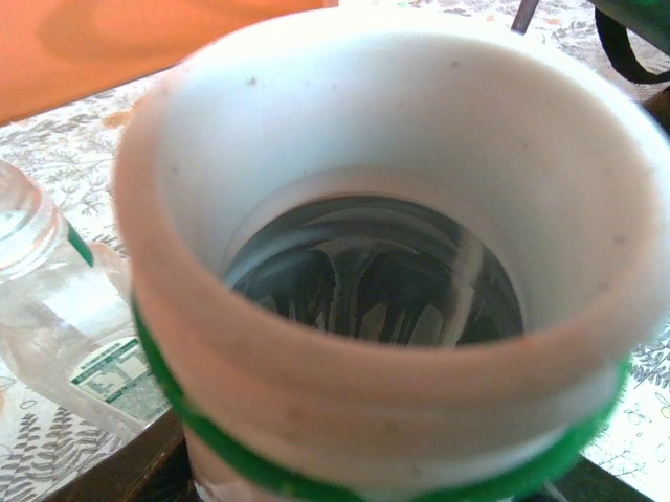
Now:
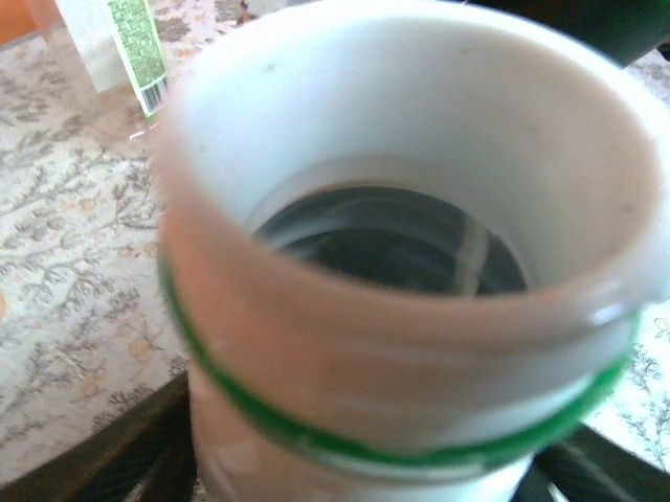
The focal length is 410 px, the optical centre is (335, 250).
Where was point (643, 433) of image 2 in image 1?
out of view
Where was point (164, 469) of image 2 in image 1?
on the gripper
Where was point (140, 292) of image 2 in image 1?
hidden
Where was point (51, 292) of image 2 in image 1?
hidden
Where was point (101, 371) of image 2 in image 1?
hidden
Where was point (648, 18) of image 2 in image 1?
out of view
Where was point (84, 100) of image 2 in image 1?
hidden
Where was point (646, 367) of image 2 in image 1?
out of view
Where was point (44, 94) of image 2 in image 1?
hidden
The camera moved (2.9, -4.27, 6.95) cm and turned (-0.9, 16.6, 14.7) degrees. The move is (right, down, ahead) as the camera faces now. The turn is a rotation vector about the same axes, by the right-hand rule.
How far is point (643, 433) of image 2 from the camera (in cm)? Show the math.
Match in image 1: out of view, so can't triangulate
Estimated depth ≈ 20.5 cm
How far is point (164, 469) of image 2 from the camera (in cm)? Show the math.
Match in image 1: it moves with the camera, so can't triangulate
Estimated depth ≈ 7.7 cm
